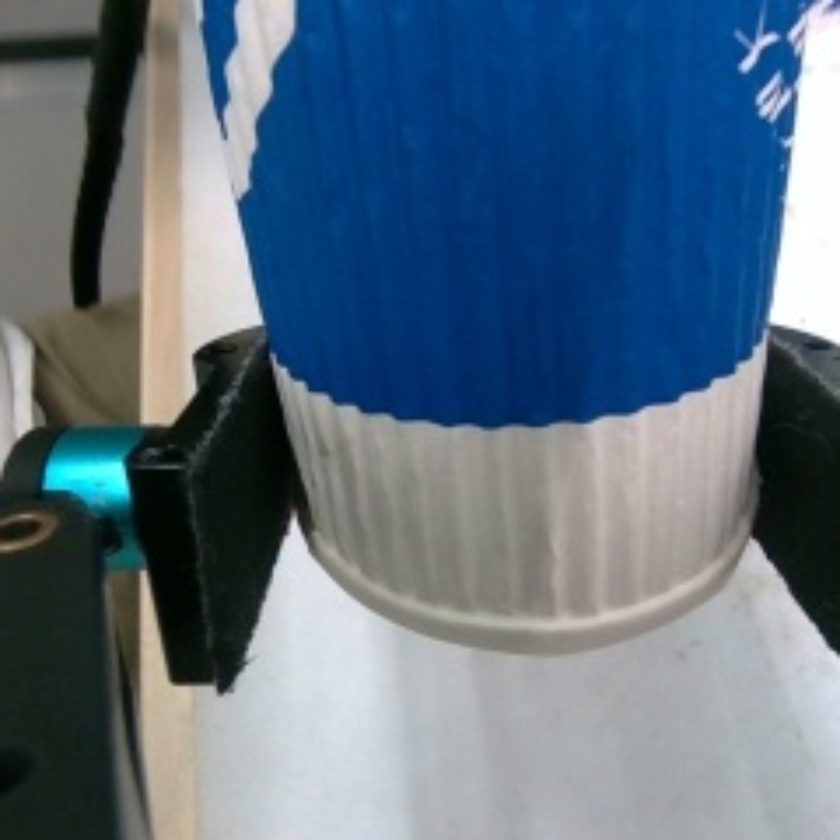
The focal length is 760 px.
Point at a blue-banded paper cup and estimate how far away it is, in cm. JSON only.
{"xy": [516, 264], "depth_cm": 6.7}
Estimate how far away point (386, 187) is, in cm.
6.6
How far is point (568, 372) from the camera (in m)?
0.07
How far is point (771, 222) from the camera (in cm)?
7.5
